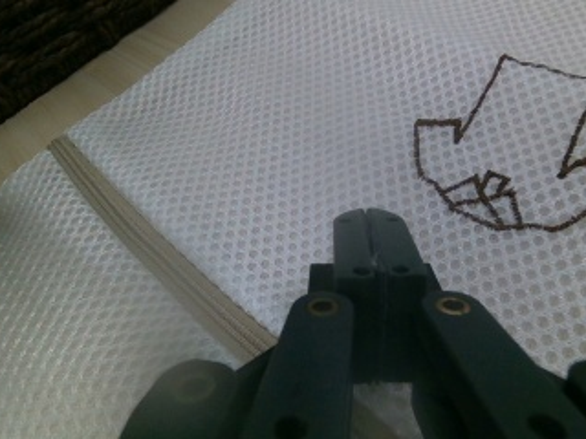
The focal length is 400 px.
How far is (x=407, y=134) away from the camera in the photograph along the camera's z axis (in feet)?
0.39

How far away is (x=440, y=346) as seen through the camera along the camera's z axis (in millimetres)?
59

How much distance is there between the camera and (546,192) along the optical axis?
90 millimetres

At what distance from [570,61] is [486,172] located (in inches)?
2.20

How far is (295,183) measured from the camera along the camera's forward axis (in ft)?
0.40

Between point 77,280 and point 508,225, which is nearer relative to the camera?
point 508,225

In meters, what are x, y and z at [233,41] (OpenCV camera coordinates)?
(-0.026, -0.080, 0.181)

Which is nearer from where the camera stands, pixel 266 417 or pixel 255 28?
pixel 266 417

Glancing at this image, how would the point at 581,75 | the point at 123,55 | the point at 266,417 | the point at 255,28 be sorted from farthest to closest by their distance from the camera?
the point at 123,55 → the point at 255,28 → the point at 581,75 → the point at 266,417

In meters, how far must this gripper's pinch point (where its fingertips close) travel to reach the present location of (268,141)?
0.05

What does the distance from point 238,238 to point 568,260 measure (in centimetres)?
8.1

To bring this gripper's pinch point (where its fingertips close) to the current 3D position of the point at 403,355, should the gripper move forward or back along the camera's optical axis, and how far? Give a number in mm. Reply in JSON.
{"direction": "back", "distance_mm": 35}

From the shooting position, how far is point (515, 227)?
0.09 meters

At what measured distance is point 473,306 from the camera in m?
0.07

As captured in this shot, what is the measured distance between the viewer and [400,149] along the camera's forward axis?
0.12m

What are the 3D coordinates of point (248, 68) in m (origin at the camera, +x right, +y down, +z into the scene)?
(-0.018, -0.063, 0.168)

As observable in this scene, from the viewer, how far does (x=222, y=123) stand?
15.0 centimetres

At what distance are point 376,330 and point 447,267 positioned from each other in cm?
2.8

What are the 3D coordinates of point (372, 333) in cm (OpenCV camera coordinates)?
(1.6, 2.2, 7.6)

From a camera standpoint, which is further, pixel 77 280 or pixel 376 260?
pixel 77 280

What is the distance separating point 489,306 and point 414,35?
11.2 cm

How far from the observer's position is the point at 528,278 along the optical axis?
0.08 metres

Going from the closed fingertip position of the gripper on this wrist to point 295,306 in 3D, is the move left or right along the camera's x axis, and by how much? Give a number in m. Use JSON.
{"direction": "left", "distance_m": 0.019}

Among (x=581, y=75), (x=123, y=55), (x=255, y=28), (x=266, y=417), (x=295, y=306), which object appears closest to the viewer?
(x=266, y=417)

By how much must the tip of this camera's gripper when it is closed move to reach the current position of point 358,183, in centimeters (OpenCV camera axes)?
(-0.1, -1.7, 0.2)

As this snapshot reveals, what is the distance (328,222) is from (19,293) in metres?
0.09

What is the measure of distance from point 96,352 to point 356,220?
0.07 m
